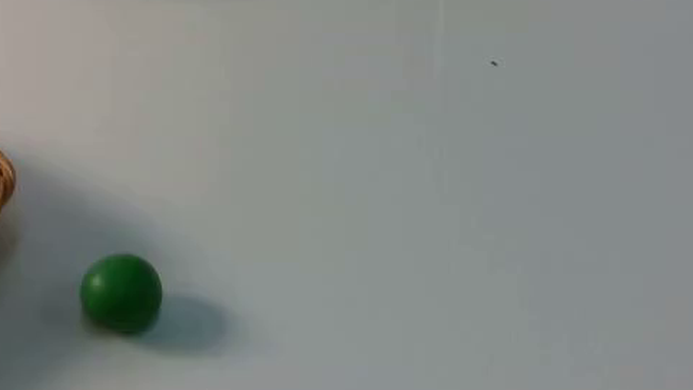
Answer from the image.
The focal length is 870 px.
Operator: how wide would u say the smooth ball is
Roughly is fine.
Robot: 5cm
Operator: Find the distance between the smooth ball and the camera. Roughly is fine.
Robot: 48cm
